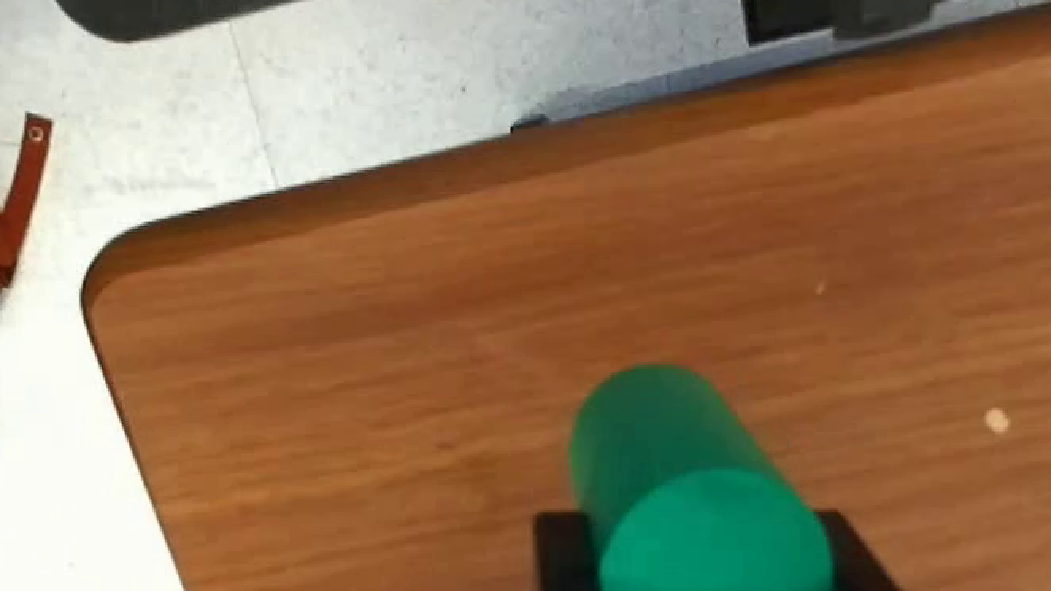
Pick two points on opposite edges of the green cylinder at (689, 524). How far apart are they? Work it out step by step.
Actual span ≈ 2.5 cm
Edges: (597, 548), (797, 498)
Apparent span = √((797 - 597)² + (548 - 498)²) = 206 px
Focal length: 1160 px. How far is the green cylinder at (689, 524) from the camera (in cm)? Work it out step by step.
Distance = focal length × actual span / apparent span = 1160 × 2.5 / 206 = 14.1 cm
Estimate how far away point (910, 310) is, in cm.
24.1
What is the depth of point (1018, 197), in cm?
23.0
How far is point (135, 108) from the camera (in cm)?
100.0
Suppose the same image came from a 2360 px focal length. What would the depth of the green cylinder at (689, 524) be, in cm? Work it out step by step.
Distance = focal length × actual span / apparent span = 2360 × 2.5 / 206 = 28.6 cm
